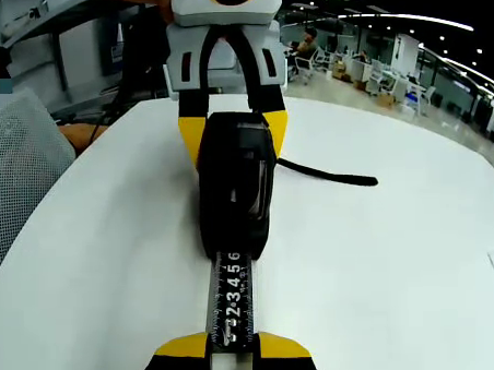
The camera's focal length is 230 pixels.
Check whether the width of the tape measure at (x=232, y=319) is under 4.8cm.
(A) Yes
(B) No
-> A
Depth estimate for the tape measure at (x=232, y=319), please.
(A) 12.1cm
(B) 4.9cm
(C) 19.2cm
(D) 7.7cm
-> A
